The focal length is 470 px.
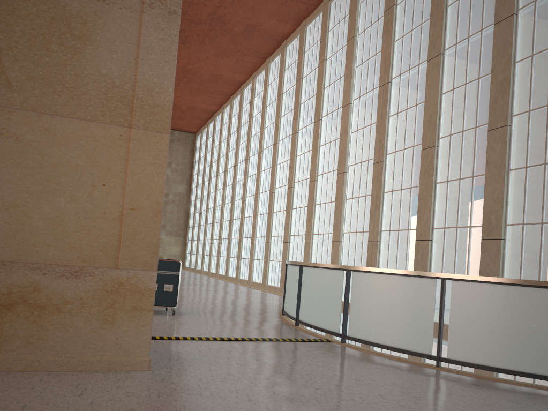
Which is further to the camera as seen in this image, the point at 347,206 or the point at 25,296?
the point at 347,206

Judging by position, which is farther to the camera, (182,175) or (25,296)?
(182,175)

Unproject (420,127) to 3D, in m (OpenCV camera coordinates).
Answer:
(5.79, -3.05, 18.93)

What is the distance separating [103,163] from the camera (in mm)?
6876

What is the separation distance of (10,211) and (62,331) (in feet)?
5.80

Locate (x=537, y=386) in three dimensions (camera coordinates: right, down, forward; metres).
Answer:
(4.37, 3.00, 7.70)

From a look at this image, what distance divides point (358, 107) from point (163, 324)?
53.0ft

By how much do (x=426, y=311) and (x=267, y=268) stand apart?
2394 centimetres

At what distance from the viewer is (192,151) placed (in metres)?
62.3

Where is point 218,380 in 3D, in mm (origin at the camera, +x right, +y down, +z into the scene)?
(-791, 2476, 6579)

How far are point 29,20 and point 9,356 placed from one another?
457 cm

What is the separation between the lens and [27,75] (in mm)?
6619

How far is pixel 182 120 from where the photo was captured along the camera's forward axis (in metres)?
57.0

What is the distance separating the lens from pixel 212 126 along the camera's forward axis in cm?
5437

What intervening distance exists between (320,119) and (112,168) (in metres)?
21.5

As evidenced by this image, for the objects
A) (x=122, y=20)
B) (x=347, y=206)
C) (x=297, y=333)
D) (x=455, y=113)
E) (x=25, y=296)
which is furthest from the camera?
(x=347, y=206)

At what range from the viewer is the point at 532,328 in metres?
7.89

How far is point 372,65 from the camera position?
23.1 m

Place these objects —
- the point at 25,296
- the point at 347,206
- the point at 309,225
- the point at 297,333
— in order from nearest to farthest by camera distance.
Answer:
1. the point at 25,296
2. the point at 297,333
3. the point at 347,206
4. the point at 309,225

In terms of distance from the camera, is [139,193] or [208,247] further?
[208,247]

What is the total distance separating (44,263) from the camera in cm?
648

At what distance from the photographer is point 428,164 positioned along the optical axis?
17.9 metres

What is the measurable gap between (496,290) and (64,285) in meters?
7.05
